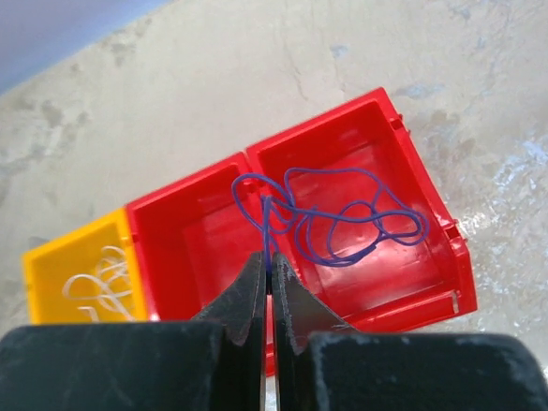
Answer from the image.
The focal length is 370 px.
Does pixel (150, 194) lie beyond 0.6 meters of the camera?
Nope.
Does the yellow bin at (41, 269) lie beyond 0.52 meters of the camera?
Nope.
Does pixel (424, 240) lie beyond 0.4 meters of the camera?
Nope.
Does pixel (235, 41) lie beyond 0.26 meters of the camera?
Yep.
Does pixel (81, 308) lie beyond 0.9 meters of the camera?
Nope.
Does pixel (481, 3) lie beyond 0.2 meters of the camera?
Yep.
